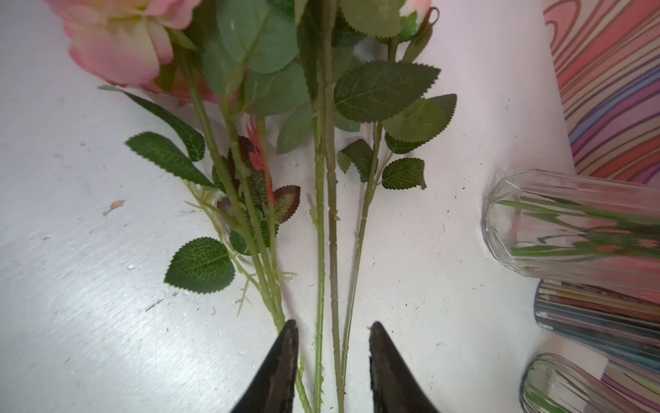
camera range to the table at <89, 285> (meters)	0.121
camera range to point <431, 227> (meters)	0.233
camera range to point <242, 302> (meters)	0.157
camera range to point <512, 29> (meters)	0.268
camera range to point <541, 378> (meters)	0.329
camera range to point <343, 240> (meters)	0.188
